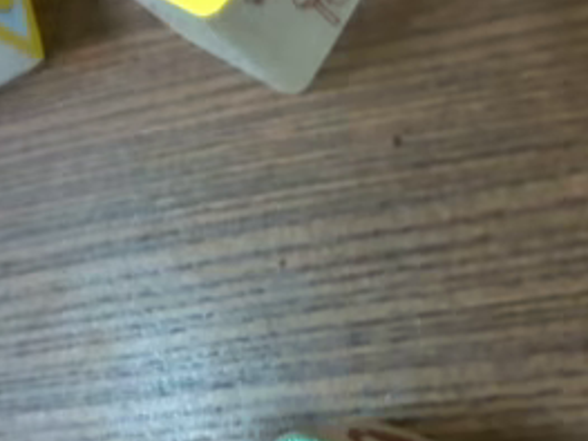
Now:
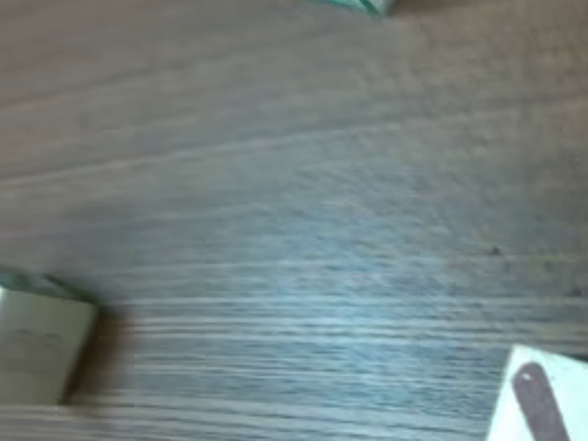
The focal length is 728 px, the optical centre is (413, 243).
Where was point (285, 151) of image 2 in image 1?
out of view
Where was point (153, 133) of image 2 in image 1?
out of view
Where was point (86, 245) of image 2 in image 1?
out of view
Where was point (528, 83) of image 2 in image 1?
out of view
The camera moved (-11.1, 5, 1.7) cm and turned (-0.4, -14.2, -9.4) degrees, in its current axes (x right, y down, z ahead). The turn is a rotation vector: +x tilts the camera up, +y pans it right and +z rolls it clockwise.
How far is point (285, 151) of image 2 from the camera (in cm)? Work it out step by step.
Same point in image 1: out of view, so can't triangulate
Depth ≈ 18.1 cm
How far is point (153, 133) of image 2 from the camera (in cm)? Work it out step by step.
Same point in image 1: out of view, so can't triangulate
Depth ≈ 20.5 cm
